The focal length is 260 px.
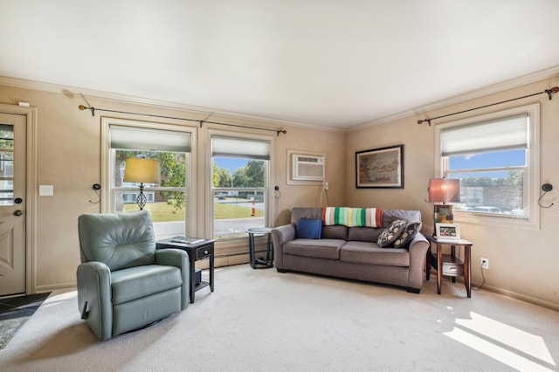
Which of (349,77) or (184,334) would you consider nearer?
(184,334)

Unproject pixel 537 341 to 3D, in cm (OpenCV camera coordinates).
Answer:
(202, 121, 206)

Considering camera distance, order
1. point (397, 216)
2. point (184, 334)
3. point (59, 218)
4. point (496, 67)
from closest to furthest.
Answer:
point (184, 334), point (496, 67), point (59, 218), point (397, 216)

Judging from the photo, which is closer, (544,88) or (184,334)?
(184,334)

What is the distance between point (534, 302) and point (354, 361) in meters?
2.30

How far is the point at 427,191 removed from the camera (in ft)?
12.4

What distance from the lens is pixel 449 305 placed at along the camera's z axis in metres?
2.69

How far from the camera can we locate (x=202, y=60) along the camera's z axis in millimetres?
2492

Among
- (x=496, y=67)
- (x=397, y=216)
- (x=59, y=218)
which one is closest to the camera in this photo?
(x=496, y=67)

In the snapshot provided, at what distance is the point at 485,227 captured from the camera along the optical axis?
10.3ft

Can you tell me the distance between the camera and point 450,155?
350 centimetres

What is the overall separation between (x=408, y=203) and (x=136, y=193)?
3954 mm

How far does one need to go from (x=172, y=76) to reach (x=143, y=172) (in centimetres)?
108

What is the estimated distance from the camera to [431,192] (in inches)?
128

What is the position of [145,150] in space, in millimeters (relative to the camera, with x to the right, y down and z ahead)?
(-1808, -477, 3551)

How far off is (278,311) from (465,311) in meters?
1.83

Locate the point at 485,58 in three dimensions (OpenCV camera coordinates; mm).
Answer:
(1880, -1169, 2406)

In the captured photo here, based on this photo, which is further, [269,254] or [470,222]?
[269,254]

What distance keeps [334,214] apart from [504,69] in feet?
8.59

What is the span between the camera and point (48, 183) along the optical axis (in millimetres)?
3049

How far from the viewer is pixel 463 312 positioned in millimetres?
2543

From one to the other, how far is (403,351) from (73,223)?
12.1ft

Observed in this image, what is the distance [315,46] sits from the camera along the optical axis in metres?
2.23
